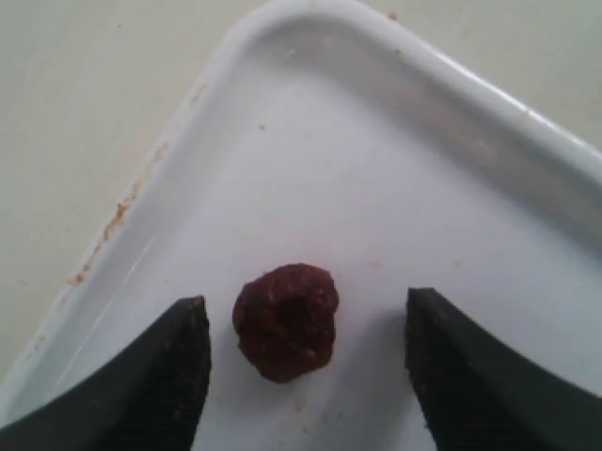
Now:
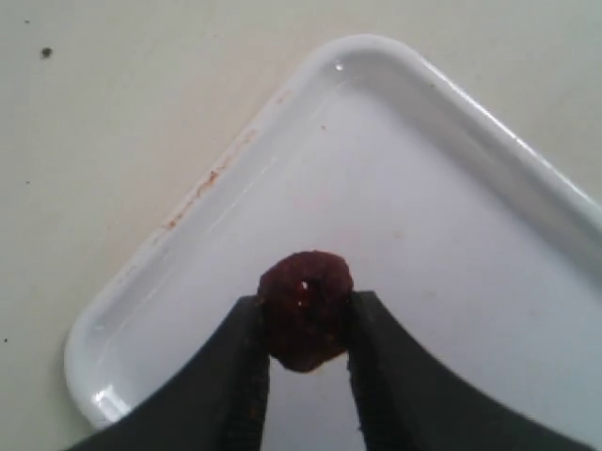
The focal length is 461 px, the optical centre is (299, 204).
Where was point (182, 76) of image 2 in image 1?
[75, 82]
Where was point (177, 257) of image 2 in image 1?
[92, 320]
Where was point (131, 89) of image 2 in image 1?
[17, 108]
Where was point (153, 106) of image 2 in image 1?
[46, 126]
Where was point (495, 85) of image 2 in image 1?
[490, 36]
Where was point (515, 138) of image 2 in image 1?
[527, 110]
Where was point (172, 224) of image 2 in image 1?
[79, 278]
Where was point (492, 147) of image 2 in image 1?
[493, 128]
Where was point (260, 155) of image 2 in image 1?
[179, 175]
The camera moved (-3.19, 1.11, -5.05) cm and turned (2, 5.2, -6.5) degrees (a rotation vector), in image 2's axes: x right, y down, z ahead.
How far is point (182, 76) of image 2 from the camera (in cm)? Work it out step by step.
Match in image 1: (75, 82)
Lens distortion: small
Without the rotation = (75, 82) rotated by (-2, -5.2, 6.5) degrees = (39, 66)
Shift in x = 39 − 182 = -143 px
Pixels from centre = 39 − 299 = -260 px
Depth = (focal length × move right − pixels from centre × move ahead) / shift = (461 × (-3.19) − (-260) × (-5.05)) / (-143) = (-1470.59 − 1313) / (-143) = -2783.59 / (-143) = 19.5 cm
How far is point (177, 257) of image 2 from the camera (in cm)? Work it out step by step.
Match in image 1: (92, 320)
Lens distortion: small
Without the rotation = (92, 320) rotated by (-2, -5.2, 6.5) degrees = (24, 315)
Shift in x = 24 − 177 = -153 px
Pixels from centre = 24 − 299 = -275 px
Depth = (focal length × move right − pixels from centre × move ahead) / shift = (461 × (-3.19) − (-275) × (-5.05)) / (-153) = (-1470.59 − 1388.75) / (-153) = -2859.34 / (-153) = 18.7 cm
